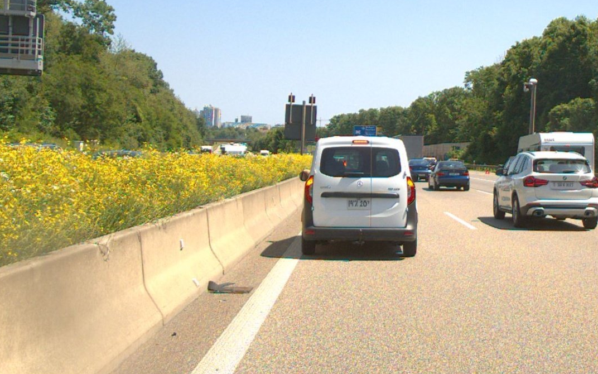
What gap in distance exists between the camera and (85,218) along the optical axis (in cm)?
642

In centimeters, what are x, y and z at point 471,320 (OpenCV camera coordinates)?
(162, 120, 845)

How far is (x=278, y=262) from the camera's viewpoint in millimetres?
13009

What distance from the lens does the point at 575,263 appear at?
13.0m

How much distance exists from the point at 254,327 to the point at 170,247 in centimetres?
156

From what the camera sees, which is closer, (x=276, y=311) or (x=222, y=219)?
(x=276, y=311)

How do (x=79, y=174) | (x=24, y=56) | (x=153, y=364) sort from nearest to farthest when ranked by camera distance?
(x=153, y=364) → (x=79, y=174) → (x=24, y=56)

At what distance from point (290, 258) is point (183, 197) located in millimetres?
3352

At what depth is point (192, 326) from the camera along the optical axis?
807cm

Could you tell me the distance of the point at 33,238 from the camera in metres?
5.92

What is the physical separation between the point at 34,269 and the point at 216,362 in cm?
174

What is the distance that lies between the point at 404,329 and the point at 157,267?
236 centimetres

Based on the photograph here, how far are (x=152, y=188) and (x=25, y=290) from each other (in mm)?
3995

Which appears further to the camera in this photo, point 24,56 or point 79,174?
point 24,56

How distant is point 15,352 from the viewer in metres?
5.17

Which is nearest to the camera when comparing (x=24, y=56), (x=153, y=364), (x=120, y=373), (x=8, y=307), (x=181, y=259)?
(x=8, y=307)

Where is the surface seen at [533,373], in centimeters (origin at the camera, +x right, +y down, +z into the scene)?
(167, 127, 636)

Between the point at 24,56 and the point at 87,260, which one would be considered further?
the point at 24,56

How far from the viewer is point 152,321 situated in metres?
7.66

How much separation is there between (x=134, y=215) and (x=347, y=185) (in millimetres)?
5029

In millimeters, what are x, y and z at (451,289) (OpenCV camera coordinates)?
(1788, 1149, 10486)

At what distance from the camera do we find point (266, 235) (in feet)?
55.1

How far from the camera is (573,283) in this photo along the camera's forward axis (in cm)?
1088
